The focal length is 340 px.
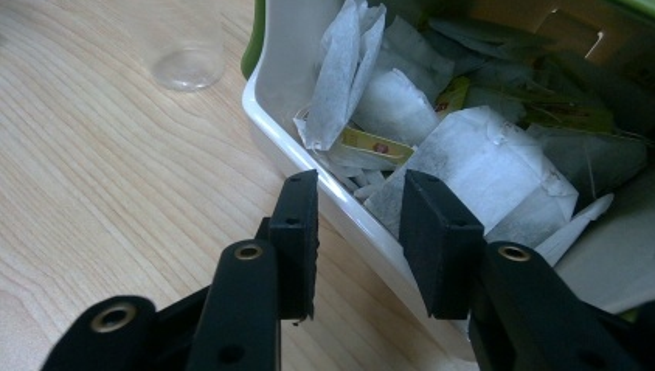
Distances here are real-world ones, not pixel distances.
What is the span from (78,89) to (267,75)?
0.517 feet

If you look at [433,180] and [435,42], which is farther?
[435,42]

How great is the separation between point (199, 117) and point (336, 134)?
4.78 inches

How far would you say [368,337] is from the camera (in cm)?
14.5

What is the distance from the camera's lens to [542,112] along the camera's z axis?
0.146 m

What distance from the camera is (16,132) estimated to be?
19.1 centimetres

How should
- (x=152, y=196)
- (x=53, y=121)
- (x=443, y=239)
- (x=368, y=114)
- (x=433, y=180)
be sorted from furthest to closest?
(x=53, y=121) → (x=152, y=196) → (x=368, y=114) → (x=433, y=180) → (x=443, y=239)

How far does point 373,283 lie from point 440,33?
12.7 cm

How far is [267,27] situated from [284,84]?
0.028m

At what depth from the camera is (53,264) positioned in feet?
0.495

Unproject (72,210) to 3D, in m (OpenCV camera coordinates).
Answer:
(-0.127, 0.012, 0.166)

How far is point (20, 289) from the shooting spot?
144 millimetres

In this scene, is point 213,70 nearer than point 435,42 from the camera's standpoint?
No

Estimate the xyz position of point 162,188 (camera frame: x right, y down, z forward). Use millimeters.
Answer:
(-87, 2, 178)

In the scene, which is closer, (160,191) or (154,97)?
(160,191)

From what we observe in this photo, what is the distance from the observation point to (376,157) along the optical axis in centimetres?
13.9

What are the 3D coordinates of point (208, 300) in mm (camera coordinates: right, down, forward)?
(-20, 19, 56)

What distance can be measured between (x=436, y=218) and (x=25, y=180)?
0.676 feet

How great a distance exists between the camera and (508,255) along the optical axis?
0.226ft

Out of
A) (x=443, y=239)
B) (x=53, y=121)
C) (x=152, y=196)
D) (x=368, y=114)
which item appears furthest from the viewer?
(x=53, y=121)

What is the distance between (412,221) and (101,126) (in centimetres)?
19.6

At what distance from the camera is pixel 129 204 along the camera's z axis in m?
0.171

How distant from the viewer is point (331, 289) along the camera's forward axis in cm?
15.6
